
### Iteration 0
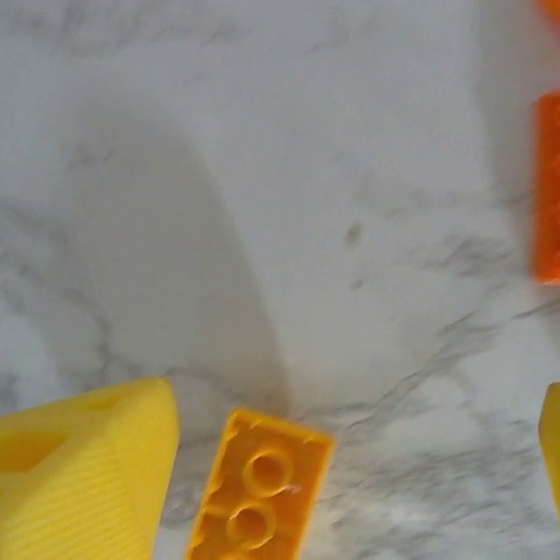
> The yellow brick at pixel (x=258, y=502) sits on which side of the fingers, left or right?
Left, as far as I can tell.
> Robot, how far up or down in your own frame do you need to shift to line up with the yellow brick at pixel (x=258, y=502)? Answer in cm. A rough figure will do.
Just 6 cm down.

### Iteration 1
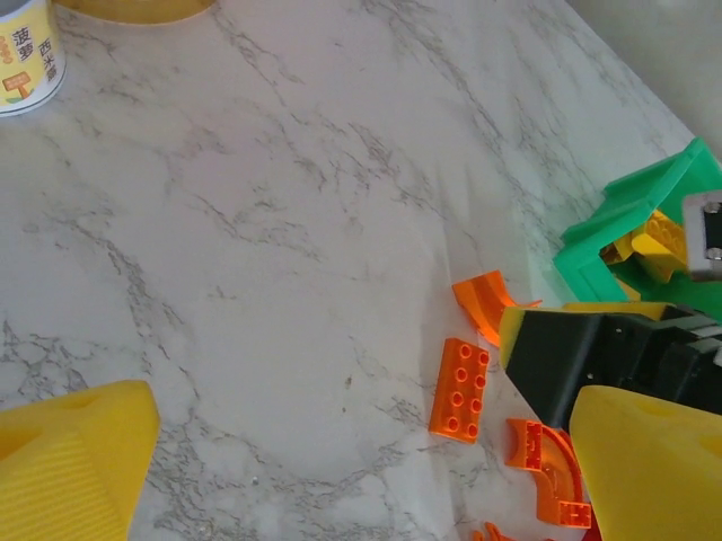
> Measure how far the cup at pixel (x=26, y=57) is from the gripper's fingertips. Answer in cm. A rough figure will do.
I'd put it at 22 cm.

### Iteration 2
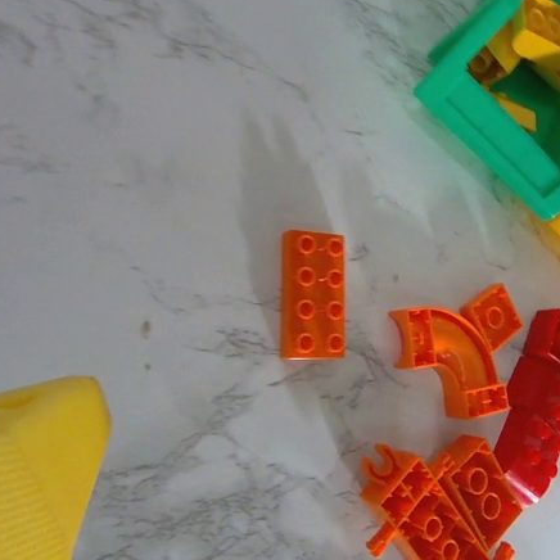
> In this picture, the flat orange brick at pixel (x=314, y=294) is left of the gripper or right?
Hmm, left.

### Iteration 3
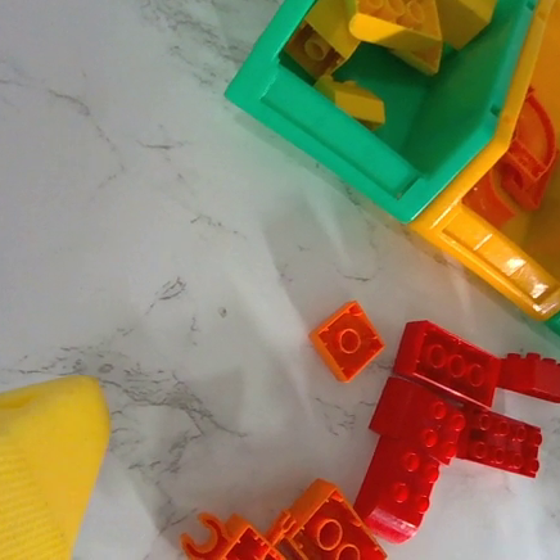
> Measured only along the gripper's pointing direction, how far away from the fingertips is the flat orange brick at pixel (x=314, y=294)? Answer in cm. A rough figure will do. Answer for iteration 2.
14 cm.
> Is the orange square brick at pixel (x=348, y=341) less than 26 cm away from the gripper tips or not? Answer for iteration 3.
Yes.
